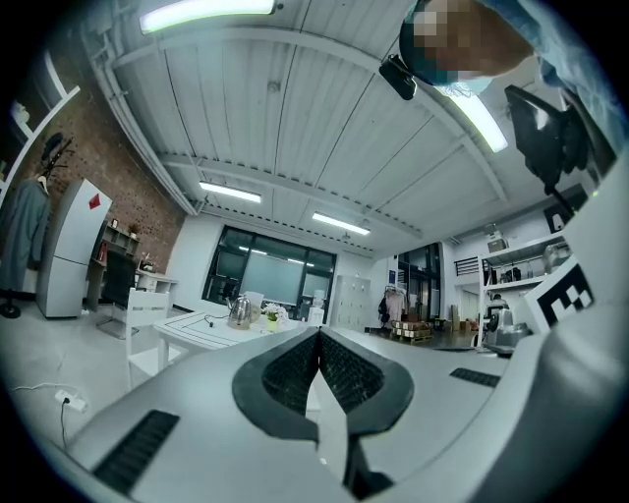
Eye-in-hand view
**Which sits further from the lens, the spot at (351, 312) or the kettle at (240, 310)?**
spot at (351, 312)

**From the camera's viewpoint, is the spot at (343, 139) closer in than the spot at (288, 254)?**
yep

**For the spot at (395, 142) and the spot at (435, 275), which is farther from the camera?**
spot at (435, 275)

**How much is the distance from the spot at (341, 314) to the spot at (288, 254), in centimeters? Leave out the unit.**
229

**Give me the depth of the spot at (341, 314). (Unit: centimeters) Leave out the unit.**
367

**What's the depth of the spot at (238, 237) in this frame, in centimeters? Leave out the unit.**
409

